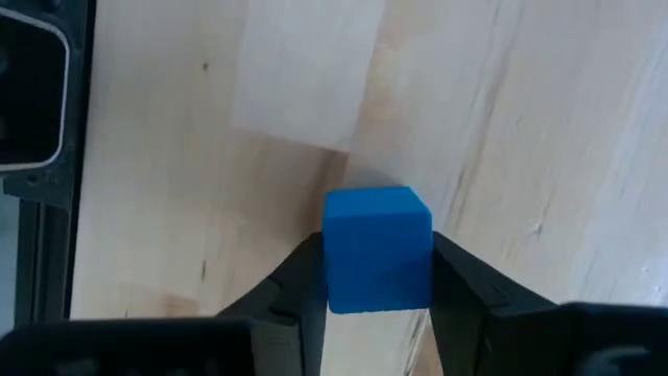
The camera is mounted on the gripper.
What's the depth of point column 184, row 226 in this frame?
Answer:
12.2 centimetres
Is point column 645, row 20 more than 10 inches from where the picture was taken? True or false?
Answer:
false
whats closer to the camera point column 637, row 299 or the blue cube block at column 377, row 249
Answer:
the blue cube block at column 377, row 249
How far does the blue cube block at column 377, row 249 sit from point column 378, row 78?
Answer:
5.7 centimetres
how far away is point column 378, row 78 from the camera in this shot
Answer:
11.2 centimetres
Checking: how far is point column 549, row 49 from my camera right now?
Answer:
10.9 centimetres
